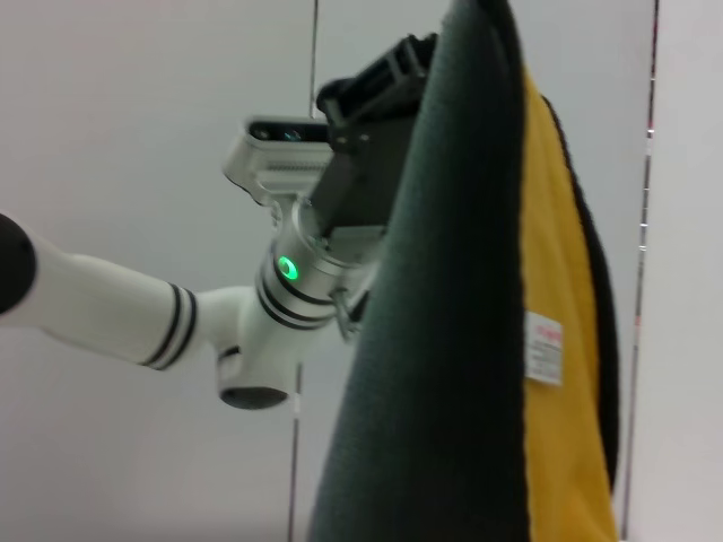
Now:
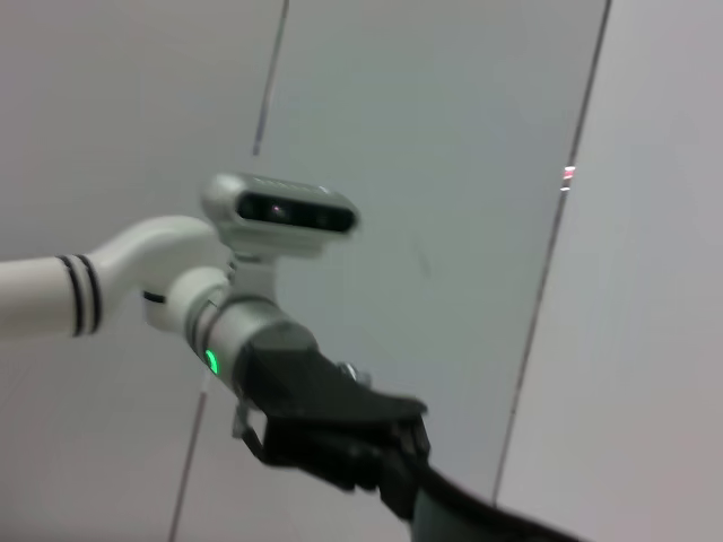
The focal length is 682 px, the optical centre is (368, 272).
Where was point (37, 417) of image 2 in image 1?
[133, 406]
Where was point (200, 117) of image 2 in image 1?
[239, 65]
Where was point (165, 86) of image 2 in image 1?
[198, 39]
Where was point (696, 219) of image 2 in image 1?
out of view
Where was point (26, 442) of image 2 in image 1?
[126, 434]
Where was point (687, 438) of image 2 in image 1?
out of view
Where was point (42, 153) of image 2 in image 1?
[87, 131]
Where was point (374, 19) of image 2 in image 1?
out of view
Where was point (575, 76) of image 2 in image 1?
out of view
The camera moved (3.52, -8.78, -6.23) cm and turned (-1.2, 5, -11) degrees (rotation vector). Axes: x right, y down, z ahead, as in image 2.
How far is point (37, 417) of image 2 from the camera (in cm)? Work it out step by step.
Match in image 1: (133, 406)
Lens distortion: small
Without the rotation = (133, 406) rotated by (1.2, -5, 11) degrees = (44, 341)
Parallax in y = 341 - 417 = -76 px
Pixels from centre = 341 - 272 = 69 px
Depth = (focal length · move down - pixels from centre · move ahead) / parallax = (682 · (-8.78) - 69 · (-6.23)) / (-76) = (-5987.96 - (-429.87)) / (-76) = -5558.09 / (-76) = 73.1 cm
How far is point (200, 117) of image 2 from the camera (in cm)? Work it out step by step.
Match in image 1: (239, 65)
Lens distortion: small
Without the rotation = (239, 65) rotated by (1.2, -5, 11) degrees = (220, 18)
Parallax in y = 18 - 117 = -99 px
Pixels from centre = 18 - 272 = -254 px
Depth = (focal length · move down - pixels from centre · move ahead) / parallax = (682 · (-8.78) - (-254) · (-6.23)) / (-99) = (-5987.96 - 1582.42) / (-99) = -7570.38 / (-99) = 76.5 cm
